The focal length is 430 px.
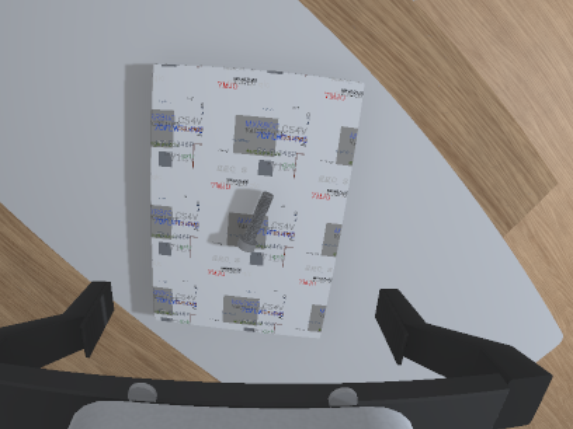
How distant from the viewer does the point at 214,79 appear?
0.315 metres

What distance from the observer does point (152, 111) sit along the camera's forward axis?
1.062 ft

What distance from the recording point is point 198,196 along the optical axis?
350 mm

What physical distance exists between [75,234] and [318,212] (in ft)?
0.755

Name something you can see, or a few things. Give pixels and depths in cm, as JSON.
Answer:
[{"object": "book", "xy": [222, 185], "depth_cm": 34.7}, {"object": "bolt", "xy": [256, 223], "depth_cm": 34.6}]

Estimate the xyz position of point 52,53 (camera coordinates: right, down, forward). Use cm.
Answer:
(-19.7, -14.2, 31.5)

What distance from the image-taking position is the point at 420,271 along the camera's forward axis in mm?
391

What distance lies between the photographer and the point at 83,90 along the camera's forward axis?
32.8cm

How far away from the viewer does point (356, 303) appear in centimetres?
40.4

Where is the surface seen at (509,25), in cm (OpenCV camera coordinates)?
(61.1, -52.4, 100.0)

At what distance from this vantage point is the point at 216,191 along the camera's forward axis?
0.349 m

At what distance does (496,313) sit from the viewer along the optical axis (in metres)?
0.409
